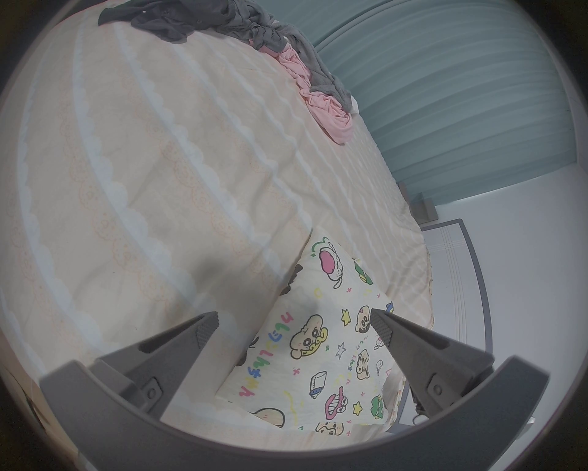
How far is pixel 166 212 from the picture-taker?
0.345 feet

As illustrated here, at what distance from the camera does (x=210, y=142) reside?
0.141m

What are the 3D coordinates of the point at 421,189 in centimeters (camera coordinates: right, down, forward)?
(127.5, -46.1, 127.4)

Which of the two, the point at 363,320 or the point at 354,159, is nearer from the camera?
the point at 363,320

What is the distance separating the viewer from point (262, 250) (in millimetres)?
162

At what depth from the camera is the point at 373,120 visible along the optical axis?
1014 mm

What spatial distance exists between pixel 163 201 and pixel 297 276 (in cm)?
13.6

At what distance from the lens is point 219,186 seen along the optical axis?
14.2 cm

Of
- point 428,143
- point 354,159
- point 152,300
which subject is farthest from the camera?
point 428,143

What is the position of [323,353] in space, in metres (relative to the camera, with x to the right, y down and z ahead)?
(0.031, 0.123, 0.140)

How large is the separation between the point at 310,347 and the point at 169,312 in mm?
123

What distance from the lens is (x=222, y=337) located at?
0.361 feet

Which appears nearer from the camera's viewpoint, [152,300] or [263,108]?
[152,300]

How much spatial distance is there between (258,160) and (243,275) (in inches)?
5.32

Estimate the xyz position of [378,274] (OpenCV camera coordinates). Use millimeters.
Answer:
(213, 98, 366)

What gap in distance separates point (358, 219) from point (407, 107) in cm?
125.5

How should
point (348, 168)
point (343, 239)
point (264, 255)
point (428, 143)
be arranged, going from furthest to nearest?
point (428, 143) > point (348, 168) > point (343, 239) > point (264, 255)

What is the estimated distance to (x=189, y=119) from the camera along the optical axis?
12.7 cm

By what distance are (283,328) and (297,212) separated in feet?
0.452

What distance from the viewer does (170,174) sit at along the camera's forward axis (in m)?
0.111

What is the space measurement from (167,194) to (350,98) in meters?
0.442

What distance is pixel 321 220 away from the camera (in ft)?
0.786

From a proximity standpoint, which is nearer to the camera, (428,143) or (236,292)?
(236,292)
